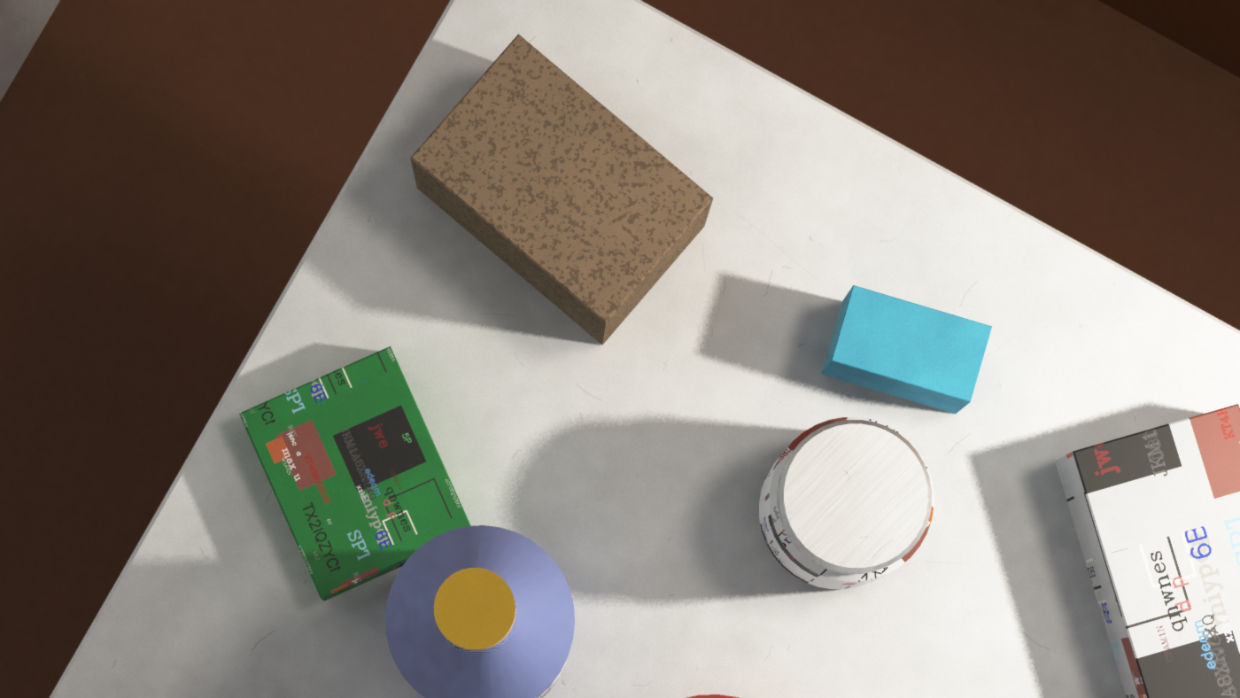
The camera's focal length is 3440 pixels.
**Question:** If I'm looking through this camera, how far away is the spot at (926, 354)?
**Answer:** 5.0 ft

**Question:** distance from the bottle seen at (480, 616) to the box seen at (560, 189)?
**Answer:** 1.0 ft

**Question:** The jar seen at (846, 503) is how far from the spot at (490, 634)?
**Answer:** 0.9 ft

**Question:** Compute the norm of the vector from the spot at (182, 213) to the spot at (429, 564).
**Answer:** 3.6 ft

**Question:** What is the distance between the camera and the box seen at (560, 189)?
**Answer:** 4.9 ft

